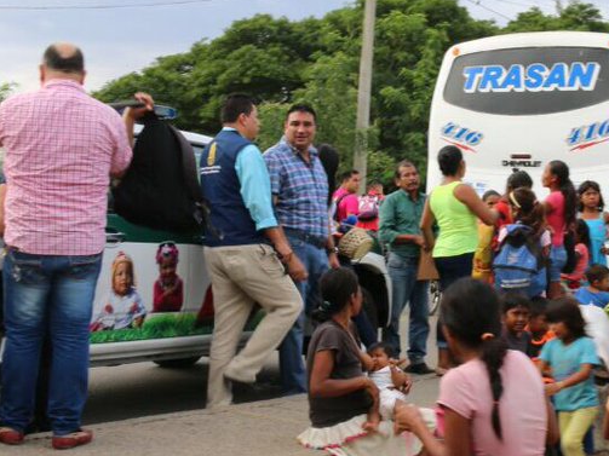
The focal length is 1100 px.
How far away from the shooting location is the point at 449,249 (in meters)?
7.62

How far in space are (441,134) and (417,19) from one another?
18.2 m

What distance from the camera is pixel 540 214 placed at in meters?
6.84

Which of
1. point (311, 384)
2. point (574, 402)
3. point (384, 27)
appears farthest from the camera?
point (384, 27)

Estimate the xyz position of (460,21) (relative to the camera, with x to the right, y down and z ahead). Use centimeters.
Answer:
(491, -651, 3439)

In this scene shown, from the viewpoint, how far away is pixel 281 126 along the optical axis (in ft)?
76.9

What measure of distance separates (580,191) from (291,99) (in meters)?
27.8

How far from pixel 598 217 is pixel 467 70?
5.17 metres

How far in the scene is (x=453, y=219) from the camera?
764 centimetres

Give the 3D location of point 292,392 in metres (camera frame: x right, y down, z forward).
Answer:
(-0.07, 1.04, 7.03)

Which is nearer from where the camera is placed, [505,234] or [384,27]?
[505,234]

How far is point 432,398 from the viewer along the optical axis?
22.7 feet

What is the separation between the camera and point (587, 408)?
580cm

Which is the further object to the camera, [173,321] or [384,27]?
[384,27]

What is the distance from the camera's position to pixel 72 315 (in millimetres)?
5187

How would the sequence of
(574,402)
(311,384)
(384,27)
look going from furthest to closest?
(384,27), (574,402), (311,384)

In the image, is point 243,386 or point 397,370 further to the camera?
point 243,386

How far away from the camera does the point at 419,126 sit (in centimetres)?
2893

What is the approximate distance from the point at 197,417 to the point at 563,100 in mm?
7815

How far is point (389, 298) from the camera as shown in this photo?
8.21 m

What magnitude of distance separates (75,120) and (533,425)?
2.75 m

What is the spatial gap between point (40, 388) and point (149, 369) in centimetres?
330

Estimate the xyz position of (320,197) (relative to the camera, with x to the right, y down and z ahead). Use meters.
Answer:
(0.10, -0.18, 6.67)
